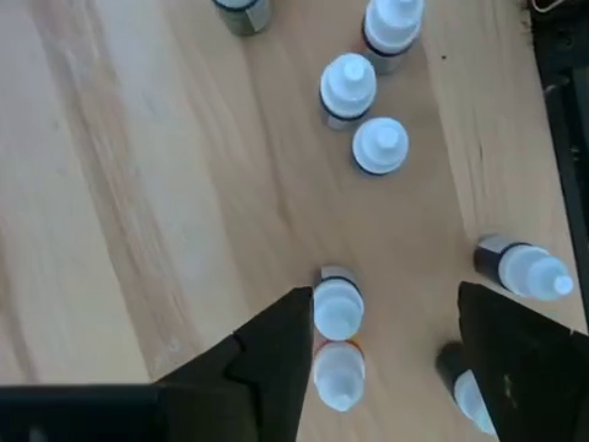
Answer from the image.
**Straight-line distance, gripper fingertips to the small bottle at [347, 84] in inches?**
2.4 in.

